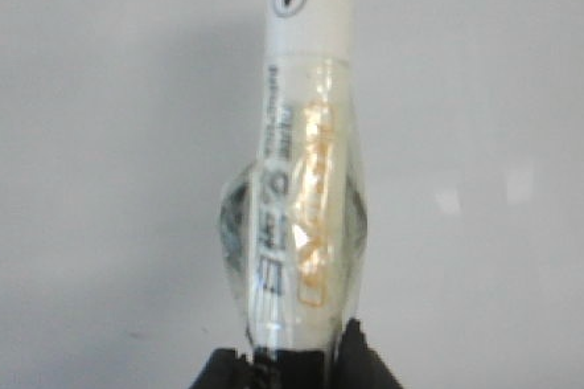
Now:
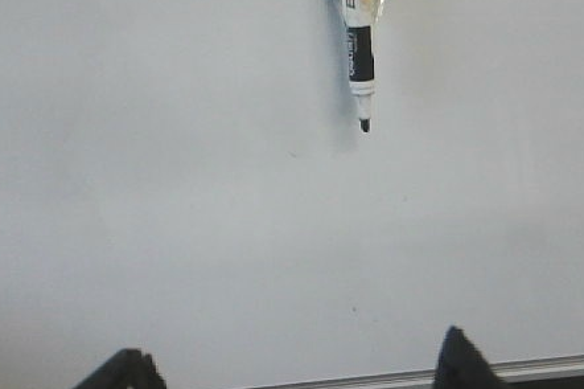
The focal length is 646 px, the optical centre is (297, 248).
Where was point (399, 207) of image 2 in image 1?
hidden
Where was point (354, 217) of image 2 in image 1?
out of view
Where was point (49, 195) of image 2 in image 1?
out of view
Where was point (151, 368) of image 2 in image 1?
on the gripper
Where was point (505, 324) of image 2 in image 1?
out of view
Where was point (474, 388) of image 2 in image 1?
on the gripper
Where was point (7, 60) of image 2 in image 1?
out of view
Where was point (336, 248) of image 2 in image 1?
out of view
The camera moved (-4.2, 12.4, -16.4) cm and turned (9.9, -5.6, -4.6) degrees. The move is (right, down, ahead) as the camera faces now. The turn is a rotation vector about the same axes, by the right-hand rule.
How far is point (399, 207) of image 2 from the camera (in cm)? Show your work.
In image 1: hidden, so can't triangulate
Estimated depth ≈ 41.7 cm
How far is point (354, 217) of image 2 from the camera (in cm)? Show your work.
In image 1: out of view, so can't triangulate
Estimated depth ≈ 42.0 cm
